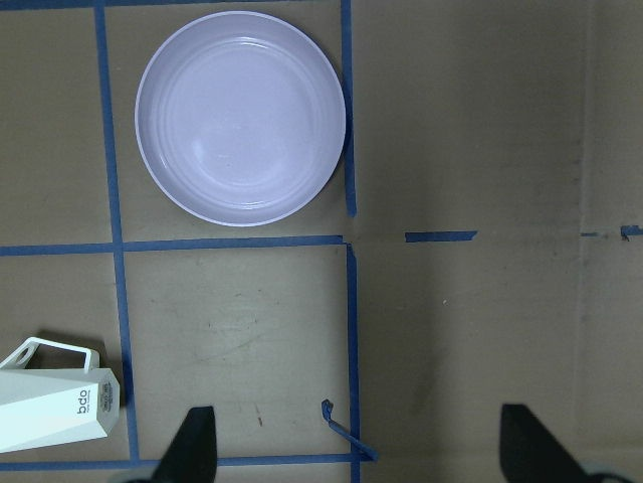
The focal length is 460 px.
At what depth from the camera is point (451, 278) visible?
0.485m

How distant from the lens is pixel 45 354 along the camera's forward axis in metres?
0.492

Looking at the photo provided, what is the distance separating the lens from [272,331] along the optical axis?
0.491m

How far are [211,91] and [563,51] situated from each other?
35.0 cm

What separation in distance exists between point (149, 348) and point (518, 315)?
1.289 feet

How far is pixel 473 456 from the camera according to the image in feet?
1.671

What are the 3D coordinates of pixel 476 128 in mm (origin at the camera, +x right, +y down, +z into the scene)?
(152, -113, 467)

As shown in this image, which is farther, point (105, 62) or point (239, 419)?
point (239, 419)

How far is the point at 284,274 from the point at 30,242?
0.264 meters

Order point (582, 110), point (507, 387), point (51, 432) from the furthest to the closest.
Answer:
point (507, 387) > point (582, 110) > point (51, 432)

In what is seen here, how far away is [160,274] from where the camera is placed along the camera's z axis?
1.584ft

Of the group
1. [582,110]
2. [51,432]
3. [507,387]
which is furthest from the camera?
[507,387]

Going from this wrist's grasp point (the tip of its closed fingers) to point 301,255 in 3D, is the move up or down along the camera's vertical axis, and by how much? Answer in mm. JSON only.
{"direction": "up", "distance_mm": 44}

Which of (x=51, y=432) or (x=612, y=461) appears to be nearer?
(x=51, y=432)

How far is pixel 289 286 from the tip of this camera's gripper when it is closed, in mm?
328

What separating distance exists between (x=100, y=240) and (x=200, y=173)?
126 mm

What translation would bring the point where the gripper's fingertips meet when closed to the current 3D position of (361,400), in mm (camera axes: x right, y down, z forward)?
(26, 114, 340)

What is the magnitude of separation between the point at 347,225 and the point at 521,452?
0.357 metres

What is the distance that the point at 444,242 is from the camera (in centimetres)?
48.1

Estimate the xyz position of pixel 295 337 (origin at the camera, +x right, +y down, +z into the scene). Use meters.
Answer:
(-0.032, 0.102, 0.492)

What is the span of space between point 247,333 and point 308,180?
0.568 ft

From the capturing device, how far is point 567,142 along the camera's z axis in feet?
1.540

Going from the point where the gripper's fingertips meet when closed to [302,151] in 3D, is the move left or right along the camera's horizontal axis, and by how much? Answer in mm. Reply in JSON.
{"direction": "left", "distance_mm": 35}

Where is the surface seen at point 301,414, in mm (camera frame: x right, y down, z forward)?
(-26, 187, 502)

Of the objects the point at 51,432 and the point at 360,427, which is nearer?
the point at 51,432

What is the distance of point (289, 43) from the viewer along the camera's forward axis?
0.448 metres

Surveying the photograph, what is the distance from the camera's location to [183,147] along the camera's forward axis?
463mm
